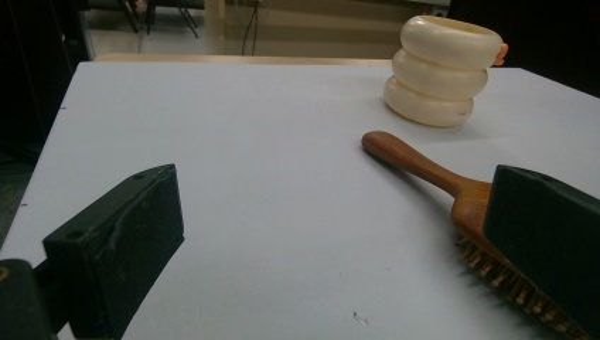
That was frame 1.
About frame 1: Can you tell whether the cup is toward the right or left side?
Right.

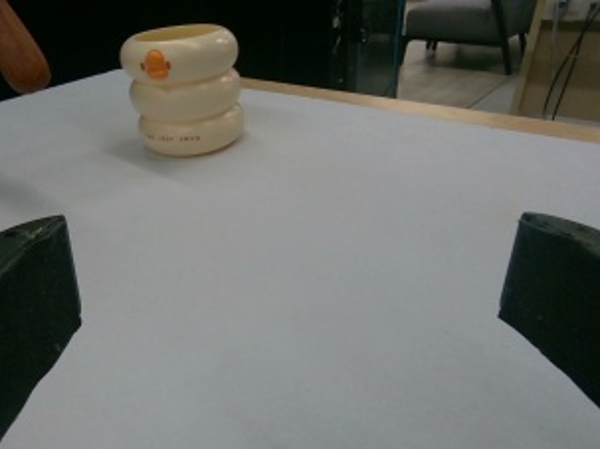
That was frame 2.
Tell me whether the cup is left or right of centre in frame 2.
Left.

